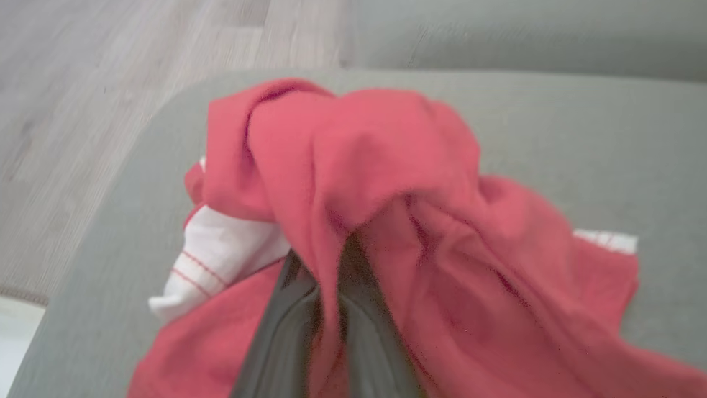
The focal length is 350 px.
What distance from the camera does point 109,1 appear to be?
109.7cm

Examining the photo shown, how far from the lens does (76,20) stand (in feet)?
3.326

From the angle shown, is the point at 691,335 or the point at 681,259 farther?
the point at 681,259

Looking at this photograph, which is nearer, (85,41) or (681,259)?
(681,259)

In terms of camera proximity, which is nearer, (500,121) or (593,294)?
(593,294)

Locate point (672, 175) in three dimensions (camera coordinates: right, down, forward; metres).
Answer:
(0.212, -0.016, 0.242)

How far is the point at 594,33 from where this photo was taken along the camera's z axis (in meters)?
0.454

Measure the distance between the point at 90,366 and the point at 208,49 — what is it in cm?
98.6

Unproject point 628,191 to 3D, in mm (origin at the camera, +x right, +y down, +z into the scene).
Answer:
(174, -5, 231)

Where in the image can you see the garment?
(476,274)

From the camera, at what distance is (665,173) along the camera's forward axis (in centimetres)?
24.4

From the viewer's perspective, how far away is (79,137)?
72.9 cm

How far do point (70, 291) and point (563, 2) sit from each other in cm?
59.6

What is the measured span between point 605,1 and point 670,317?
18.12 inches

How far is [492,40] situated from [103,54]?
1.009 meters

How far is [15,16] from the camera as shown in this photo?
3.340ft

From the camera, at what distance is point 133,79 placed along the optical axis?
0.860 metres

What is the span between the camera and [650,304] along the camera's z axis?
18.4cm
